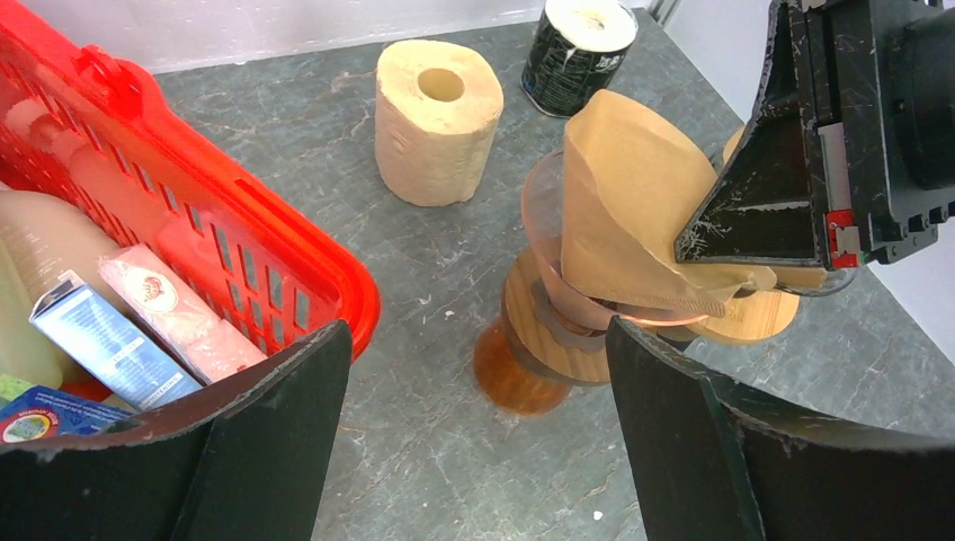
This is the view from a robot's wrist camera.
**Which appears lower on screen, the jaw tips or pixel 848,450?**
Pixel 848,450 is lower in the photo.

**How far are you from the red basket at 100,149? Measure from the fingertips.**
It measures 21.0 cm.

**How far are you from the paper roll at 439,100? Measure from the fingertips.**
It measures 30.7 cm.

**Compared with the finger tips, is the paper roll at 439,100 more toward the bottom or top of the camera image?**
The paper roll at 439,100 is closer to the top edge than the finger tips.

